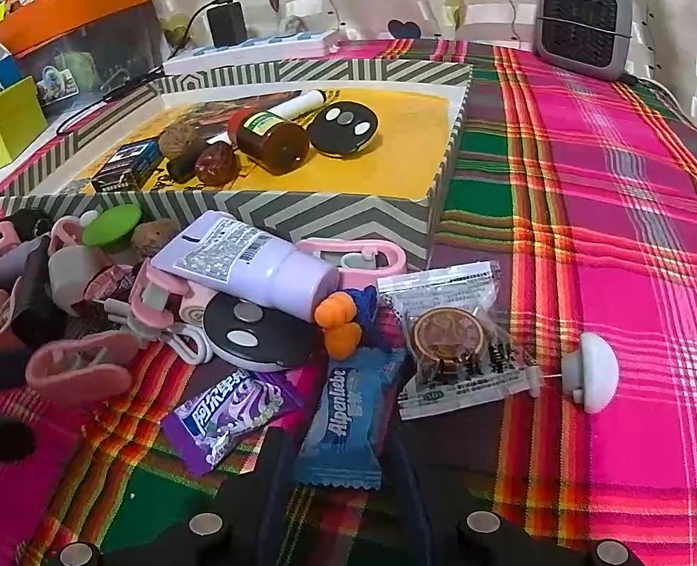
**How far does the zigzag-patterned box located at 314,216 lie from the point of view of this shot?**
6.8 in or so.

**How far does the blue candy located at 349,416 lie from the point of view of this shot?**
4.9 in or so.

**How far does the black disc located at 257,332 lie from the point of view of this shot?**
5.5 in or so.

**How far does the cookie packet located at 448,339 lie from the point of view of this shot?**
5.5 in or so.

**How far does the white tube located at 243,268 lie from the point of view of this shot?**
5.8 in or so.

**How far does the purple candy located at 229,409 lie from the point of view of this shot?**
5.1 in or so.

